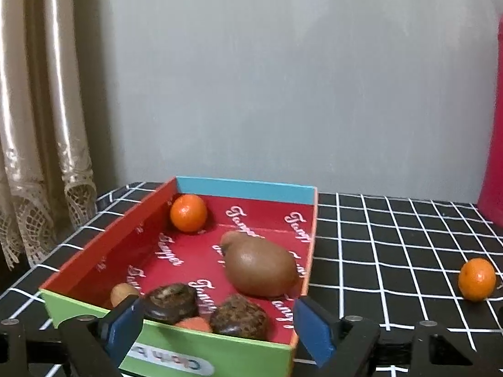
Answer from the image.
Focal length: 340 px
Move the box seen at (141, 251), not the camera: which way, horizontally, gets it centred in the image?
right
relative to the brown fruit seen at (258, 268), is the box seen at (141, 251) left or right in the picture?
left
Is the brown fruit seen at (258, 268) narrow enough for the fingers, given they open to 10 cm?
yes
